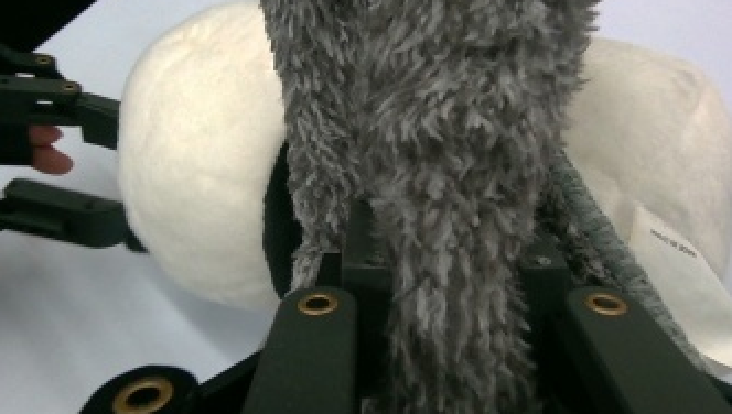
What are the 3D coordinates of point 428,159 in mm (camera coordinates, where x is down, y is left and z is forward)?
(-7, -10, 73)

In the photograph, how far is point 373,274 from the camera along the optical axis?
0.078 m

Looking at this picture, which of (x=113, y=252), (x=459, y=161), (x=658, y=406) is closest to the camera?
(x=658, y=406)

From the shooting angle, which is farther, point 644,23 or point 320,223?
point 644,23

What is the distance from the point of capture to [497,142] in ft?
0.232

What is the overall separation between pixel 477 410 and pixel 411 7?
0.063 metres

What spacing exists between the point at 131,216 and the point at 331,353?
0.498 ft

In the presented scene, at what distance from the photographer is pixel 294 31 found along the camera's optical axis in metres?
0.092

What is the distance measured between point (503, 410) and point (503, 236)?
0.027 metres

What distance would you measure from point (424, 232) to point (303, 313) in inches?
0.86

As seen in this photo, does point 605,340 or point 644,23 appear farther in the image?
point 644,23

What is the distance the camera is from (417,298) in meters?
0.074

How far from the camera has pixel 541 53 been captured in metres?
0.070

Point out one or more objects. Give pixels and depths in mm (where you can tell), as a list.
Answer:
- plush (201, 157)
- cloth (435, 91): 72 mm

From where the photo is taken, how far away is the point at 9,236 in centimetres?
33.3

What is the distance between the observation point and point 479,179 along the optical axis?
0.072m

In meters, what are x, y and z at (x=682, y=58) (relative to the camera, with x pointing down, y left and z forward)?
(-0.080, -0.170, 0.246)

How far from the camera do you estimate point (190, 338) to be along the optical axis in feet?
0.830
